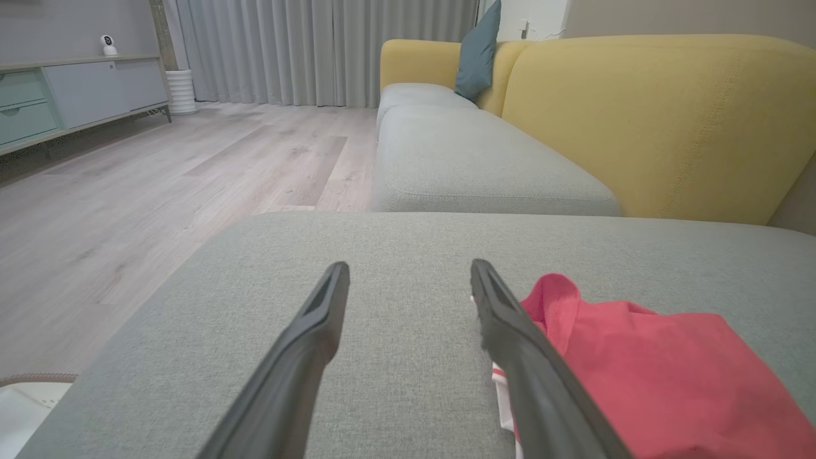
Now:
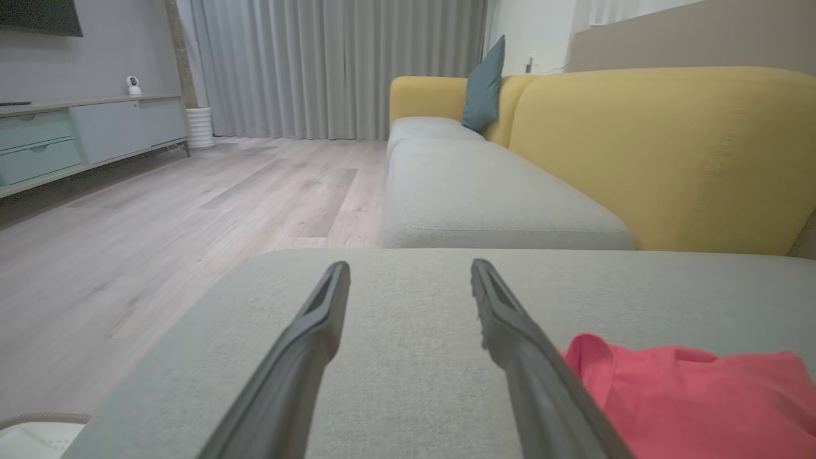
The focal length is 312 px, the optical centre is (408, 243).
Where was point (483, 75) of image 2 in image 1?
[477, 40]
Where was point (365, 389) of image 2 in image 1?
[355, 338]
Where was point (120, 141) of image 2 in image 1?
[97, 105]
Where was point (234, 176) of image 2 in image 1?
[218, 142]
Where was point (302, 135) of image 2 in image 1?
[289, 101]
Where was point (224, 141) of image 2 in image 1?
[206, 107]
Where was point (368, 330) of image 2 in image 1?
[358, 285]
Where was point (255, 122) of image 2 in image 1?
[239, 86]
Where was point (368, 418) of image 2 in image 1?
[358, 363]
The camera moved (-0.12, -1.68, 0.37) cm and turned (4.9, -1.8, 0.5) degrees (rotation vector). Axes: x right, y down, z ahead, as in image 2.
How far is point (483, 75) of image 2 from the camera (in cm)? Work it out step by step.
Same point in image 1: (477, 40)
Lens distortion: small
With the camera's turn undone = (477, 40) rotated by (-4.9, 1.8, -0.5) degrees = (482, 74)
Disparity in x = 482 - 483 = -1 px, too small to triangulate
Depth by eye ≈ 180.9 cm
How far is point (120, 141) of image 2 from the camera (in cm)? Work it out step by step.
Same point in image 1: (97, 105)
Lens distortion: too large to triangulate
Depth by eye ≈ 190.7 cm
